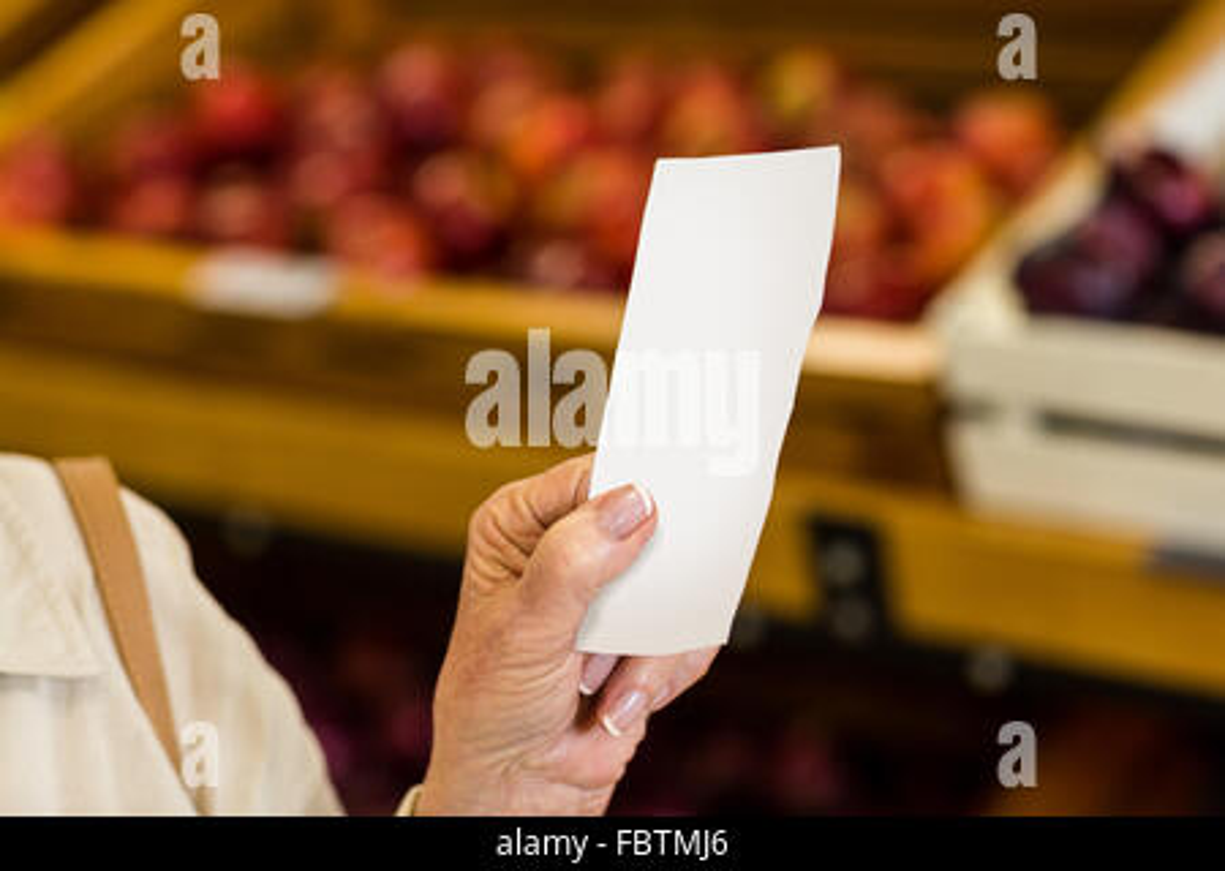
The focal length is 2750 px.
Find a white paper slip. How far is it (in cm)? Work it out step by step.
Position in the image: (709, 382)
Edge pixels: (654, 649), (758, 159)
Apparent size = sqrt((758 - 654)**2 + (649 - 159)**2) = 501 px
Real size ~ 16.8 cm
Distance from the camera = focal length * real size / apparent size = 2750 * 16.8 / 501 = 92.2 cm
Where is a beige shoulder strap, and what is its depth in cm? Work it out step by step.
Position in the image: (121, 586)
Edge pixels: (83, 461), (175, 768)
Apparent size = sqrt((175 - 83)**2 + (768 - 461)**2) = 320 px
Real size ~ 13.9 cm
Distance from the camera = focal length * real size / apparent size = 2750 * 13.9 / 320 = 119.5 cm
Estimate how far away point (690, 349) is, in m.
0.917
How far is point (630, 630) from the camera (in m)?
0.974
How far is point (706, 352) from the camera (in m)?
0.918
